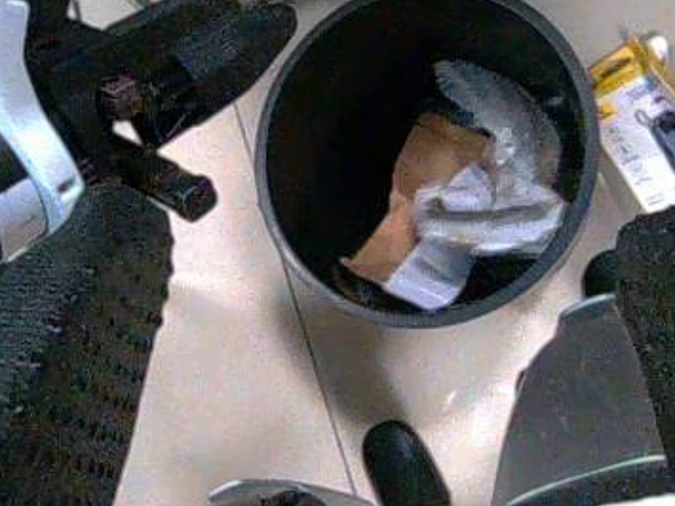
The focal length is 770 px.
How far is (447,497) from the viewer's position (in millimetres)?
754

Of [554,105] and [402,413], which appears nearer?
[554,105]

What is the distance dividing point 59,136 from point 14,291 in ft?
0.479

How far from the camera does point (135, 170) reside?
0.760 ft

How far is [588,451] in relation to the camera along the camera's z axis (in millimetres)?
212

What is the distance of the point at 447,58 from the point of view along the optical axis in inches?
25.52

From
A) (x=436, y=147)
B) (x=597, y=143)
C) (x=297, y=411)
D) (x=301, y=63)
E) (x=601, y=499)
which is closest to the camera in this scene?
(x=601, y=499)

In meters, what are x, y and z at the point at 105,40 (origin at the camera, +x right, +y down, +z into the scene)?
(-0.068, -0.062, 0.218)

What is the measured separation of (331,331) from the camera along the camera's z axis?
2.691 ft

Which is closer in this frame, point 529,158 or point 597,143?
point 597,143

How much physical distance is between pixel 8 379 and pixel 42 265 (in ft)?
0.055

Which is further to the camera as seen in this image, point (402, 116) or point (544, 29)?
point (402, 116)

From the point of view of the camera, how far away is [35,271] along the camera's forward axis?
7.9cm

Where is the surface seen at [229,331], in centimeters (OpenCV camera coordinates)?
(-12.1, 8.5, 87.0)

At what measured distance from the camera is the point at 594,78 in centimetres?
73.0

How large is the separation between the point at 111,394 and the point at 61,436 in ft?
0.039

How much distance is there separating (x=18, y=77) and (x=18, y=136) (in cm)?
1.5

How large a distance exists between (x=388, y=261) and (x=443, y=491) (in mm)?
257

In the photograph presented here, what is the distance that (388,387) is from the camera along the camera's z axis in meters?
0.794

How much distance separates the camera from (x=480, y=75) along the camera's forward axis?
0.648 m

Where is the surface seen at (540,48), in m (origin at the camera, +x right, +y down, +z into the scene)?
(0.147, -0.148, 0.539)

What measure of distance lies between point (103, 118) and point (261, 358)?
650 millimetres

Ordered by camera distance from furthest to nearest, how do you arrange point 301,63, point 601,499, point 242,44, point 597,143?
1. point 301,63
2. point 597,143
3. point 242,44
4. point 601,499
